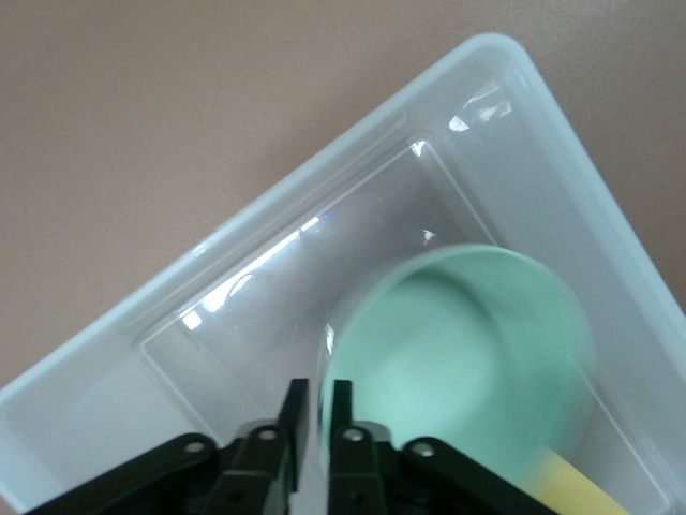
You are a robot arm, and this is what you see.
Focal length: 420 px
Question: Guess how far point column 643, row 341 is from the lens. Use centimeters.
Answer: Point column 643, row 341 sits about 25.5 centimeters away.

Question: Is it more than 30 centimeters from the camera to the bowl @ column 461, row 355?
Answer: No.

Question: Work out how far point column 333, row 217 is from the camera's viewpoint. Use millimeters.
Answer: Approximately 242 millimeters.

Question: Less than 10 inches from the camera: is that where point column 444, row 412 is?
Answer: Yes.

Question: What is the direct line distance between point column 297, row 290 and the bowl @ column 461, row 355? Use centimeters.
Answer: I'd say 10.0 centimeters.

